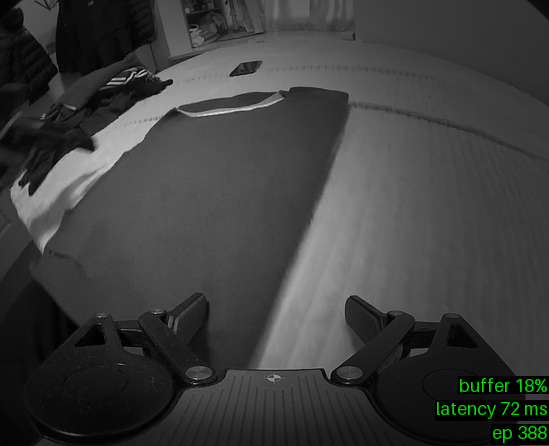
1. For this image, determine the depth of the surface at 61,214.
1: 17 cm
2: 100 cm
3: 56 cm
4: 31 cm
4
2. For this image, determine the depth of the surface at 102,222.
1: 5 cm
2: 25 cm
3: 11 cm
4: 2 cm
2
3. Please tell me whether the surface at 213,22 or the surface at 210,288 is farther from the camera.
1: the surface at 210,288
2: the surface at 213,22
2
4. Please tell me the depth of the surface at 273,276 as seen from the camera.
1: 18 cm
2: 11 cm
1
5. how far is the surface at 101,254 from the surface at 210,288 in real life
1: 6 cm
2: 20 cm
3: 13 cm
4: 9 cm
3
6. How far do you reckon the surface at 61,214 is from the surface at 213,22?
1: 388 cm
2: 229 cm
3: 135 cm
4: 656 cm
2
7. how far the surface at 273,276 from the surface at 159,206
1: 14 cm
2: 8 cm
1
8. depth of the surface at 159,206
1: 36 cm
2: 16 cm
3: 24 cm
3
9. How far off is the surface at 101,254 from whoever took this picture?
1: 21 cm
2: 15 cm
1
